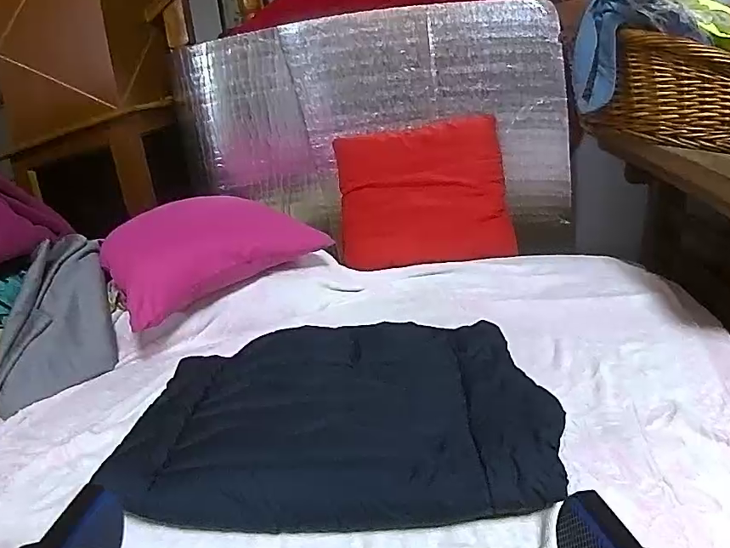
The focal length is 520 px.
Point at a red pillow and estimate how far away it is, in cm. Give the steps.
Location: (421, 196)
Endpoints: (340, 201), (504, 184)
Size in pixels = √((504 - 340)² + (201 - 184)²) = 165 px
True size ≈ 40.1 cm
Distance from the camera = focal length · true size / size in pixels = 520 · 40.1 / 165 = 126.4 cm
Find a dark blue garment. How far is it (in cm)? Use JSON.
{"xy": [344, 421], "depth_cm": 56.0}
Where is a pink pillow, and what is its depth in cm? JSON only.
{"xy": [200, 247], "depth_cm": 93.1}
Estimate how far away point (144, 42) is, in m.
1.216
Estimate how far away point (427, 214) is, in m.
1.163
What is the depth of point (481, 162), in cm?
118.2
